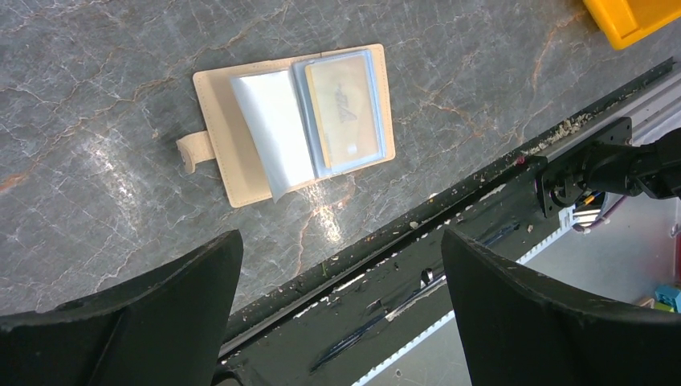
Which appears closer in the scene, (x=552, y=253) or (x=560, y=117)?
(x=560, y=117)

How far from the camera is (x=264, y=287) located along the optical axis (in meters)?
0.309

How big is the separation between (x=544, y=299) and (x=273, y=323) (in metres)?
0.288

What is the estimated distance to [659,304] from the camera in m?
0.682

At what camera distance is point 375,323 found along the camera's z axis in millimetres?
370

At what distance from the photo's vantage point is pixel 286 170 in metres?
0.279

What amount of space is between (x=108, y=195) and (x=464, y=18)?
34.7 centimetres

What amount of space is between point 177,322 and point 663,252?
0.864m

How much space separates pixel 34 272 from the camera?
23.2cm

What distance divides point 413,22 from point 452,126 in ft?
0.364

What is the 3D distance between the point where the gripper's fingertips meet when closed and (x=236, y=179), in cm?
15.1

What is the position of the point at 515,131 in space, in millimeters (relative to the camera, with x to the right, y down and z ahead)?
(200, -75, 409)

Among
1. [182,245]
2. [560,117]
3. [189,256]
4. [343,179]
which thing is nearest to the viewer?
[189,256]

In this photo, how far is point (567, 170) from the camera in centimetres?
45.5

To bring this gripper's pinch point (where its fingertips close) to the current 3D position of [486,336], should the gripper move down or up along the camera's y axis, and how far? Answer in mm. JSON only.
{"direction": "down", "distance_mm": 24}

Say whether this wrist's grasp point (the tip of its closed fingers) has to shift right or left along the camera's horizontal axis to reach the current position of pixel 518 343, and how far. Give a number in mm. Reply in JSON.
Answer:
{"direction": "right", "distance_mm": 44}

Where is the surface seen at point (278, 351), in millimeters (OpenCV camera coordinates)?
(-64, 148, 327)

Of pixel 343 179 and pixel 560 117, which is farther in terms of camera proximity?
pixel 560 117

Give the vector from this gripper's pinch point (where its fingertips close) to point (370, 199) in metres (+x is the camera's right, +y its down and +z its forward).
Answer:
(0.026, -0.014, 0.190)

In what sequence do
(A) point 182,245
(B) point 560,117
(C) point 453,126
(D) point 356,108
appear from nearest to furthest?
(A) point 182,245 → (D) point 356,108 → (C) point 453,126 → (B) point 560,117

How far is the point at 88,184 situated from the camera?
234 mm

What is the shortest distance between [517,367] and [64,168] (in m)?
0.274

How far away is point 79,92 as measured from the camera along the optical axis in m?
0.221

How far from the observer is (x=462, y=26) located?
1.125ft

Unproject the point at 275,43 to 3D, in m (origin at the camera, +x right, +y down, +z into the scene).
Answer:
(-0.055, -0.117, 0.268)

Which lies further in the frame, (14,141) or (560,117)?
(560,117)

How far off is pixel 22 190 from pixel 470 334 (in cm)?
27.3
